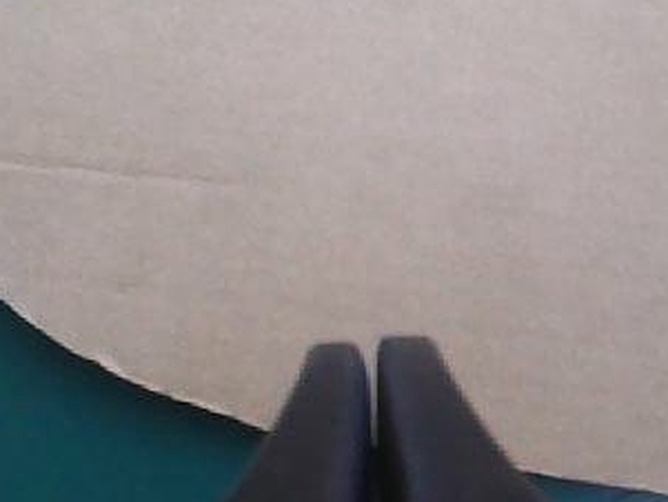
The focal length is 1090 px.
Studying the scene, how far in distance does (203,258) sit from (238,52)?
40 mm

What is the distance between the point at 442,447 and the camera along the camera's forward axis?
9.4 cm

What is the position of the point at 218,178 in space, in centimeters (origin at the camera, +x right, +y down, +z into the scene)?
(-2.2, -1.4, 20.8)

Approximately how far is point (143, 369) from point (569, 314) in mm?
78

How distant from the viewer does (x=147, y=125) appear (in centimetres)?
21.1

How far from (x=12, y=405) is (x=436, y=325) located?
8.1cm

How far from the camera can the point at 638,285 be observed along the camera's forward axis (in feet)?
0.65

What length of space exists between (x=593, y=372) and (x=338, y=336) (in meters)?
0.05

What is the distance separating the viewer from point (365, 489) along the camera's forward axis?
0.314 feet

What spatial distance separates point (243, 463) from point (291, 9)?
0.09m

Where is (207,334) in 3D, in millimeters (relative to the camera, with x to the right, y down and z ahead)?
(-23, 15, 205)

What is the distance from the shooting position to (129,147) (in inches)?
8.30

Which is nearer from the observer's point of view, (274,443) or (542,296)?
(274,443)

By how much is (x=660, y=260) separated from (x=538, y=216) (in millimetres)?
23

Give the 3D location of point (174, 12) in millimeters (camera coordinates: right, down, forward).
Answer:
(-31, -47, 213)

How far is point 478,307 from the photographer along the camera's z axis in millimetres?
200

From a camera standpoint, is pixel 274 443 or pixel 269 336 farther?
pixel 269 336

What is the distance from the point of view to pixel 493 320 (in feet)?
0.65

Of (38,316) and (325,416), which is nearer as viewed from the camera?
(325,416)

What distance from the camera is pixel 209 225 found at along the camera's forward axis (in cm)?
20.7

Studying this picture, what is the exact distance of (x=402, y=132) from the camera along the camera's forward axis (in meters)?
0.20
